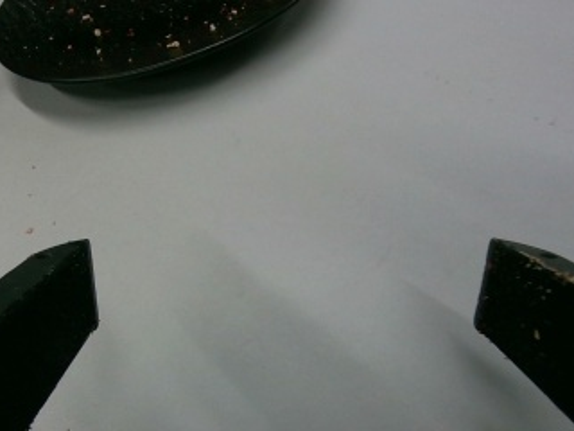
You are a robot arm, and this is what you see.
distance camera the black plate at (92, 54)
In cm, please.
About 19.9cm
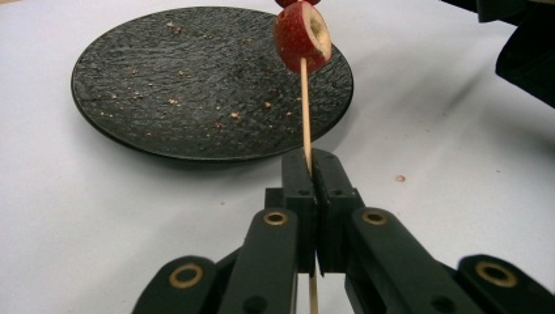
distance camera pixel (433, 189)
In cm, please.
About 18.8cm
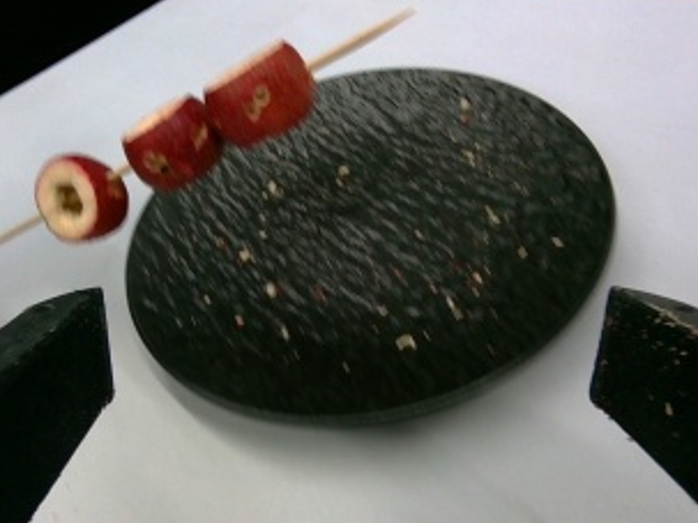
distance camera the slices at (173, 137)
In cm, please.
About 14.3cm
